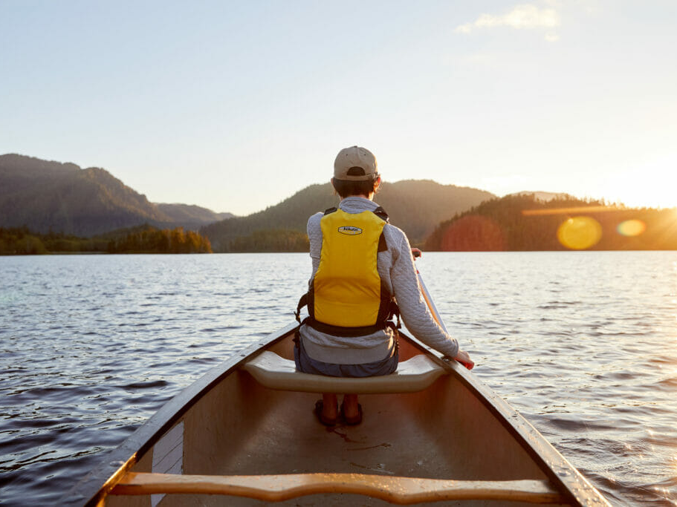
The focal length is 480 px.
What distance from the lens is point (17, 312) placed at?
18.8 m

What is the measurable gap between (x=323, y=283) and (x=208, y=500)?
63.4 inches

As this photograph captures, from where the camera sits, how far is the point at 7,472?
16.8 ft

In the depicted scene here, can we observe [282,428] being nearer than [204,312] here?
Yes

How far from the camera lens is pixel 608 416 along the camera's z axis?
21.6 feet

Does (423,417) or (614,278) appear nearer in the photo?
(423,417)

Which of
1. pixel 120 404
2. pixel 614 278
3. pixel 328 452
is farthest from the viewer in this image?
pixel 614 278

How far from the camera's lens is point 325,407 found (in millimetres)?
4214

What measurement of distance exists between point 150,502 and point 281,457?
1.55 metres

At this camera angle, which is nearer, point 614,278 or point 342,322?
point 342,322

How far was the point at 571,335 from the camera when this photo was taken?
13.1m

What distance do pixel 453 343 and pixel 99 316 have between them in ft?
55.1

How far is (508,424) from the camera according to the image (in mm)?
2985

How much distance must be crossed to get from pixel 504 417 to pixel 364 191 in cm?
187

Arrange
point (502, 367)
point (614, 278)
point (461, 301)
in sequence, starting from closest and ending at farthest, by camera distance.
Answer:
point (502, 367)
point (461, 301)
point (614, 278)

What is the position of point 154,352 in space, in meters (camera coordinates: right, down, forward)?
(-4.21, 2.26, 11.07)

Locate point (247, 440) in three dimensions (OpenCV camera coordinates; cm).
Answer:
(-79, 162, 418)

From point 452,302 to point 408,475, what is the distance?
18.9m

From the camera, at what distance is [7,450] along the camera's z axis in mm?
5670

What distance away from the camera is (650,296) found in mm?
24932

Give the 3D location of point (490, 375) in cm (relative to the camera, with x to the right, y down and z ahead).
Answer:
(281, 226, 880)

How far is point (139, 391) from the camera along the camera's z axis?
795cm

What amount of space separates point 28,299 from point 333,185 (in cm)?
2561
